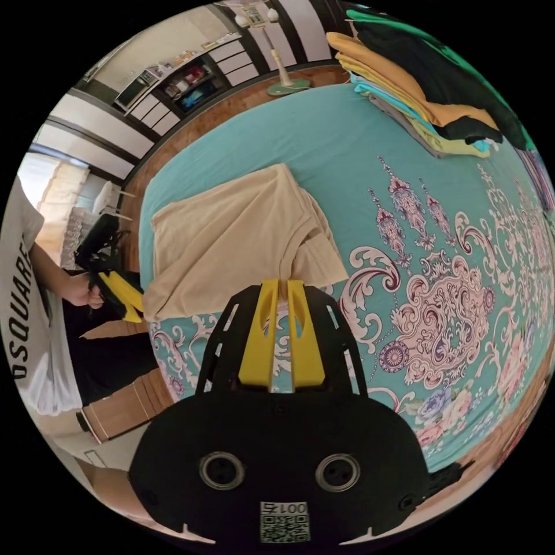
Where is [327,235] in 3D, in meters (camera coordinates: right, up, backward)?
(0.066, 0.066, -0.210)

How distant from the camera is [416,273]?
0.178 meters

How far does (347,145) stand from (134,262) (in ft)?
6.002

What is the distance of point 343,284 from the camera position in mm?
207

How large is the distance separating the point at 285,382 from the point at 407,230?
29.1cm

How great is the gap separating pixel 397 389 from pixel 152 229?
600 mm

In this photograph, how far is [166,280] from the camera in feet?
0.804

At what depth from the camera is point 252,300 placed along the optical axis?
97 mm

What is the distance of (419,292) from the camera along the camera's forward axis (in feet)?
0.574

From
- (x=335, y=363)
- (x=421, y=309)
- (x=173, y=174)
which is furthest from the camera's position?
(x=173, y=174)

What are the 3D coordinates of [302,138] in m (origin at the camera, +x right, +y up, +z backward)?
(0.045, 0.278, -0.235)

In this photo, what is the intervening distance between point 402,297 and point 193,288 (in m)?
0.310

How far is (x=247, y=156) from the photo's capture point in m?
0.264

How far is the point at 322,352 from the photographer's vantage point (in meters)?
0.069

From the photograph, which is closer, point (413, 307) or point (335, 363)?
point (335, 363)

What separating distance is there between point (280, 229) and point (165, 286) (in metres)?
0.218

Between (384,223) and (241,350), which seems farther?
(384,223)

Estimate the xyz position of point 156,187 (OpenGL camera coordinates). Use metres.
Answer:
(-0.363, 0.286, -0.352)

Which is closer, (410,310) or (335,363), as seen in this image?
(335,363)

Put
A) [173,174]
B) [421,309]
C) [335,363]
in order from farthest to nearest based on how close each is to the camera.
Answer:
[173,174], [421,309], [335,363]

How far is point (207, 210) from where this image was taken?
0.262m

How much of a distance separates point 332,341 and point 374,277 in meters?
0.164

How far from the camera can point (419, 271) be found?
0.579ft
